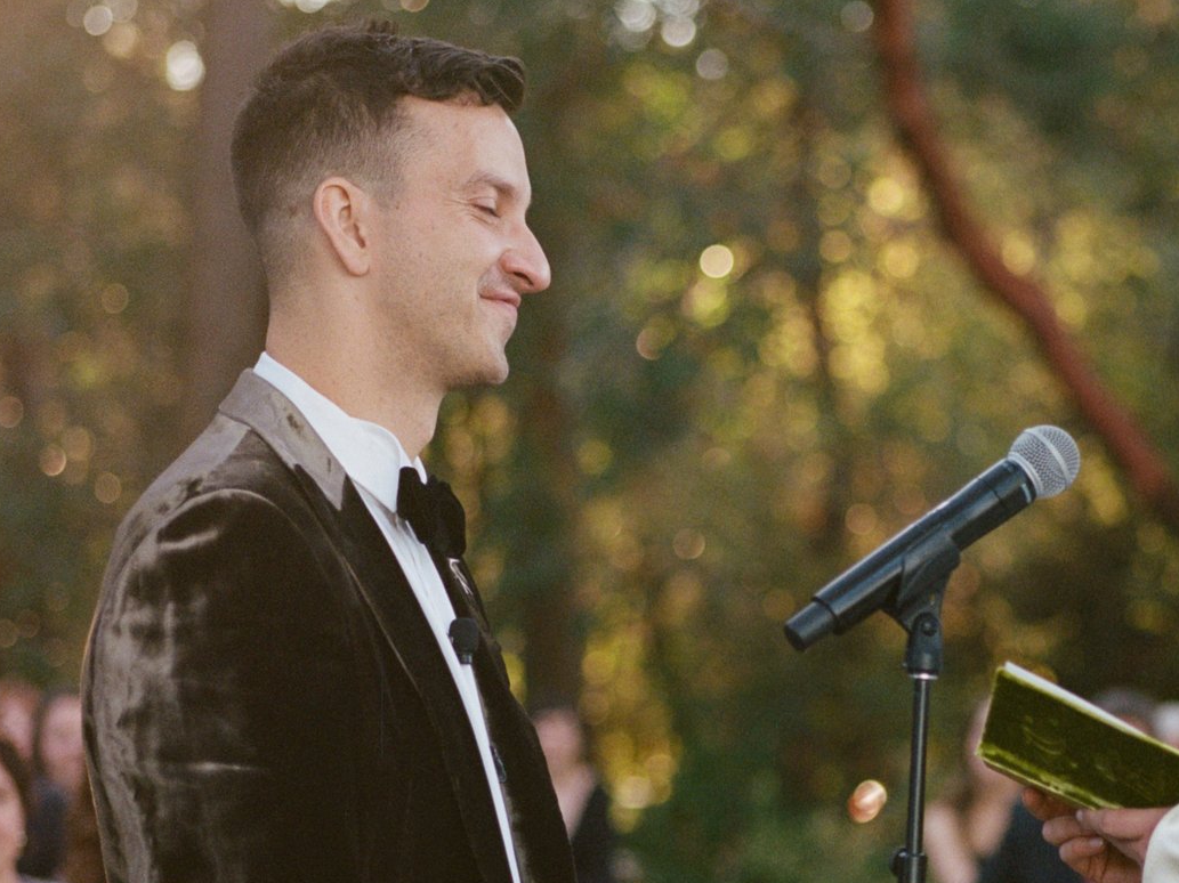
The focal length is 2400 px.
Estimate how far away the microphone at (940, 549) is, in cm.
281.4
